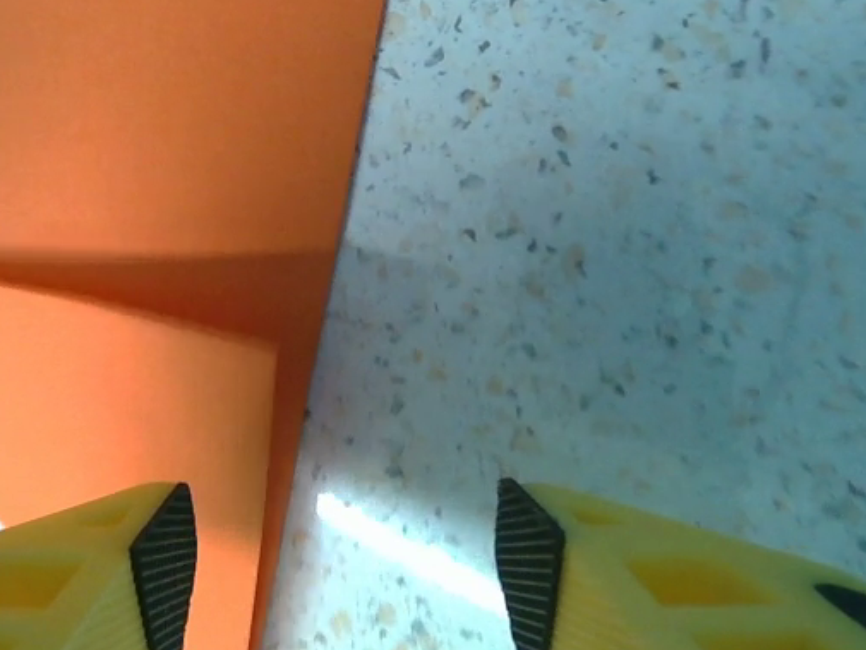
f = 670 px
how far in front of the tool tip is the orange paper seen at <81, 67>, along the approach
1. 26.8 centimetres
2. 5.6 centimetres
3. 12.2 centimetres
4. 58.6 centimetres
2.
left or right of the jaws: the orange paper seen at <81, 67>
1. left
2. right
1.
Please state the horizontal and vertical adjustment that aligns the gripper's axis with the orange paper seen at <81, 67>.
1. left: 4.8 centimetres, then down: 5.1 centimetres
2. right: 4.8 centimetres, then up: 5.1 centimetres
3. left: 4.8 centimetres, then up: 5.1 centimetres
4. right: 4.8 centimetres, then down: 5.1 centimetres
3.
